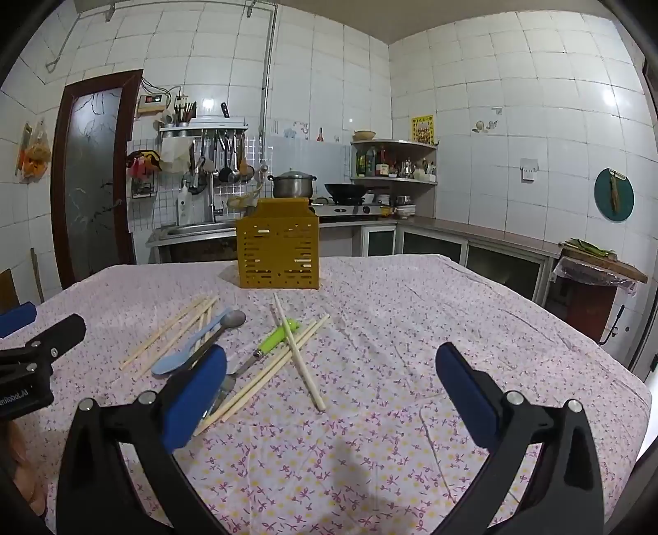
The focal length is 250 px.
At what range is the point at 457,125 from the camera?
161.9 centimetres

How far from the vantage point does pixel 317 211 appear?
54.18 inches

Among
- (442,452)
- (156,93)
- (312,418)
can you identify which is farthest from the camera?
(156,93)

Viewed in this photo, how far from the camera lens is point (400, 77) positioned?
6.273ft

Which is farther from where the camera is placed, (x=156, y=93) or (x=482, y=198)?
(x=482, y=198)

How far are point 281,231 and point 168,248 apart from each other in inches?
34.67

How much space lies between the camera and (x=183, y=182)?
1316mm

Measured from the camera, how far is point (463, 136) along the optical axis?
1.608 metres

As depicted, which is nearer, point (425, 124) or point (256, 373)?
point (256, 373)

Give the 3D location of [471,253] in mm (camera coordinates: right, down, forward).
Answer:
(810, -97, 1283)

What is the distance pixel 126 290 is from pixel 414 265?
0.663m

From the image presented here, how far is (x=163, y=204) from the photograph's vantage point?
4.267 feet

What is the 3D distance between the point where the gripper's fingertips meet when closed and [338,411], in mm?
98

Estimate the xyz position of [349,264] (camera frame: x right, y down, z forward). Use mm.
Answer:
(46, -15, 597)

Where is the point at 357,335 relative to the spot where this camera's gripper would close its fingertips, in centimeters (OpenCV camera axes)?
(3.3, 4.4, 17.6)

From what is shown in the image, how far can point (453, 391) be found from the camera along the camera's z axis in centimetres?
8.2

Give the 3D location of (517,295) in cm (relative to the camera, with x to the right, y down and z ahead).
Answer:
(36.8, 4.9, 39.6)

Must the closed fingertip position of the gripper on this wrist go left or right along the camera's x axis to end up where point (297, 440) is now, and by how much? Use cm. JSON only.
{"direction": "left", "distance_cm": 2.5}

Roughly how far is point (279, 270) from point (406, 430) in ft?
1.133

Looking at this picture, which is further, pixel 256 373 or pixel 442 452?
pixel 256 373

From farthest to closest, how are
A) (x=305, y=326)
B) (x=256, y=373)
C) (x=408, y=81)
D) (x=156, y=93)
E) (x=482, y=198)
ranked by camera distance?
(x=408, y=81) → (x=482, y=198) → (x=156, y=93) → (x=305, y=326) → (x=256, y=373)

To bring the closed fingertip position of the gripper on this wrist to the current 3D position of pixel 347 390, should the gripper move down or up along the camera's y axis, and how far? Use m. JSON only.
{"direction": "down", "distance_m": 0.072}

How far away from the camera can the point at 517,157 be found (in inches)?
50.94

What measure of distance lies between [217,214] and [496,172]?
6.384 ft

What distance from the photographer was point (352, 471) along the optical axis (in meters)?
0.129

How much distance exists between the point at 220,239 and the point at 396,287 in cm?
93.9

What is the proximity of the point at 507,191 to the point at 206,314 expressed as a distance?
192.4cm
